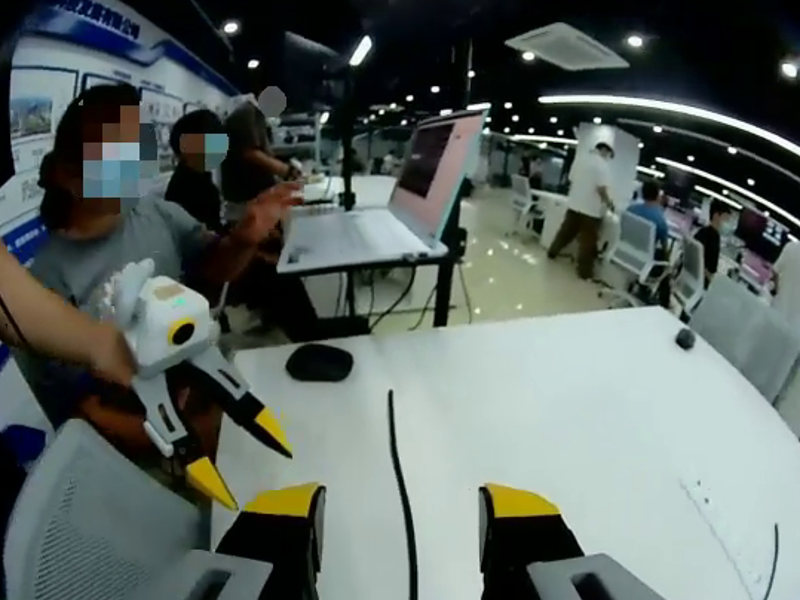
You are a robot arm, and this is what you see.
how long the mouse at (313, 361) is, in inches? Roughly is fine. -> Physically, the mouse at (313, 361) is about 4 in in length.
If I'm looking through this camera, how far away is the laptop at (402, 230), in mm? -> Looking through the camera, the laptop at (402, 230) is about 577 mm away.
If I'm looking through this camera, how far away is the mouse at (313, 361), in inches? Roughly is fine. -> The mouse at (313, 361) has a depth from the camera of 18 in.
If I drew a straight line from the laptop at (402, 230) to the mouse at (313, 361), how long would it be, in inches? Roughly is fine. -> Measured point to point, the laptop at (402, 230) and the mouse at (313, 361) are 12 in apart.
